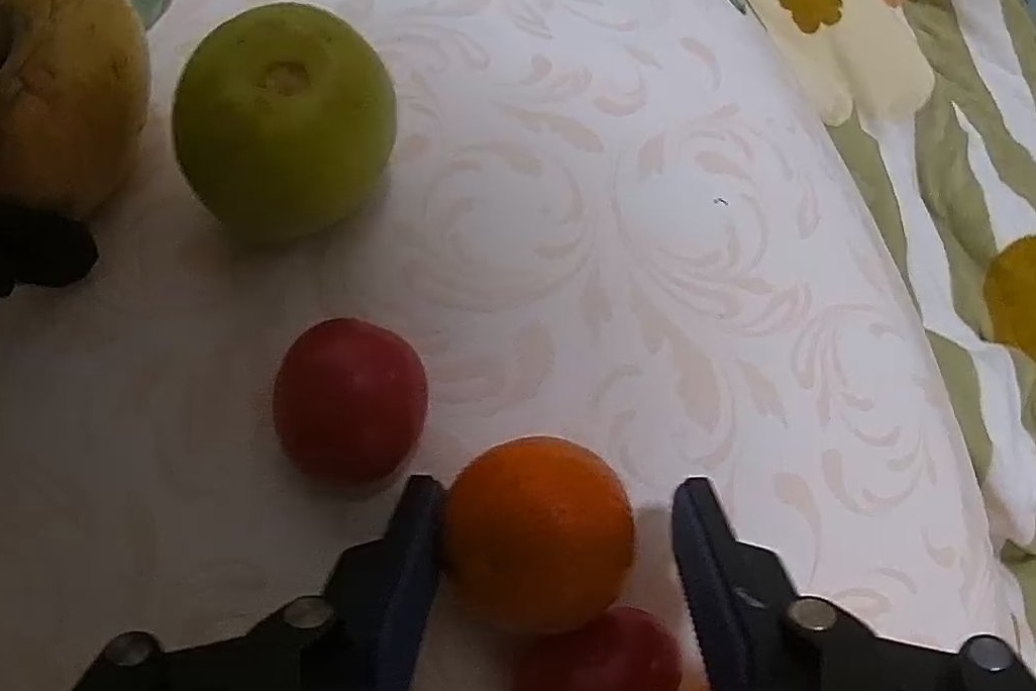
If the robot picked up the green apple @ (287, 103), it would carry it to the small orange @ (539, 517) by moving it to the right in the frame.
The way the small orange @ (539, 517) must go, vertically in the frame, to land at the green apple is up.
